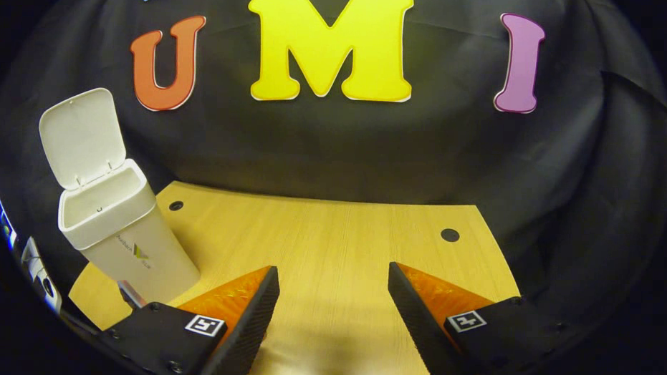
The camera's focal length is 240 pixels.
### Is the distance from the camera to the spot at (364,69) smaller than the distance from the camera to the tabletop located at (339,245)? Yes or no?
yes

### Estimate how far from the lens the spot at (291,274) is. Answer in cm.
45.2 cm

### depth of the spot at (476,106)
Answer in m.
0.420 m

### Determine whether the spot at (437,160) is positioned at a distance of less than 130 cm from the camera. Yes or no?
yes

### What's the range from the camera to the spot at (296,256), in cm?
49.6 cm

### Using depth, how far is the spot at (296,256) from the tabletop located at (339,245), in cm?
10.3 cm

